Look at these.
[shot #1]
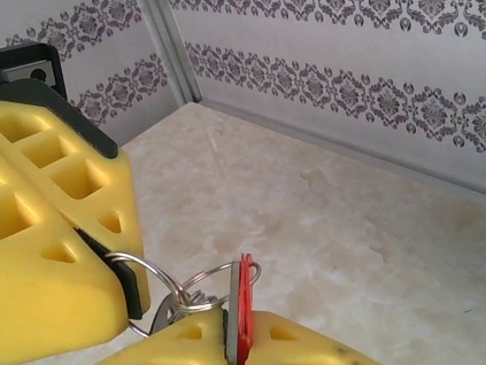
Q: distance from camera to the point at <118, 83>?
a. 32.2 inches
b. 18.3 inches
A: a
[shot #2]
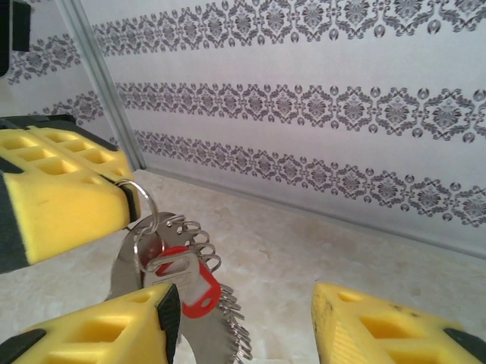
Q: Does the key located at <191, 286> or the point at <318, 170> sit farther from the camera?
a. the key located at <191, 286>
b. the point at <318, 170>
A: b
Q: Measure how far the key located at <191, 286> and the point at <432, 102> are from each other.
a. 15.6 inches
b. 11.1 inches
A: a
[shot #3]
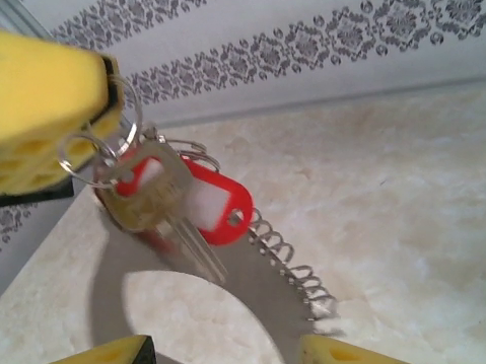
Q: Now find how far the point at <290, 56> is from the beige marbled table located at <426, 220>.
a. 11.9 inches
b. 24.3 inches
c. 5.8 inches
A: a
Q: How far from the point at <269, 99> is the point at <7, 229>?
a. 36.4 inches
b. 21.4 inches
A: b
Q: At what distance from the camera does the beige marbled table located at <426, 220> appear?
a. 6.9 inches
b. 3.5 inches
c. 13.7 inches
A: c
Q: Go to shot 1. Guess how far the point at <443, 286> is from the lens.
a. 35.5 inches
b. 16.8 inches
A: b
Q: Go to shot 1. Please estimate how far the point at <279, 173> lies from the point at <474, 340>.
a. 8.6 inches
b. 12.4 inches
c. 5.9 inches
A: b
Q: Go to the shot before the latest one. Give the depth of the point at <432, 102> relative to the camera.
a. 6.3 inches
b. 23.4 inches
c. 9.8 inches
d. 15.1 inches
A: d
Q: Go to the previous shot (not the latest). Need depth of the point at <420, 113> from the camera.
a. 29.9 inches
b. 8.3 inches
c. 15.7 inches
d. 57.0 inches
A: c
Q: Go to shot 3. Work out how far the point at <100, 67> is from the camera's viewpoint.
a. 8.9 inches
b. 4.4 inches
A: b
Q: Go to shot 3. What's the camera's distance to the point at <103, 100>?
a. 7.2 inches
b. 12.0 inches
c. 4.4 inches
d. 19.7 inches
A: c
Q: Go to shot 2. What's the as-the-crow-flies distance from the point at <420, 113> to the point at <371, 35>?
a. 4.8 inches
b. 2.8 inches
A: a
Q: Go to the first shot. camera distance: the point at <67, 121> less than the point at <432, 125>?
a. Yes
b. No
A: a
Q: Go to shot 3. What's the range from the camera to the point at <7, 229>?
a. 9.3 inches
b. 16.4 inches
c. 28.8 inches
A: c
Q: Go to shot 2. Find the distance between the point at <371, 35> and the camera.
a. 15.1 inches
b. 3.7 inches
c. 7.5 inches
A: a
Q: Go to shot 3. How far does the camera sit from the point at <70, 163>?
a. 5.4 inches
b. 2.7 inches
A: a
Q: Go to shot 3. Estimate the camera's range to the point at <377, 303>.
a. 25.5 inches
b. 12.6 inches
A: b
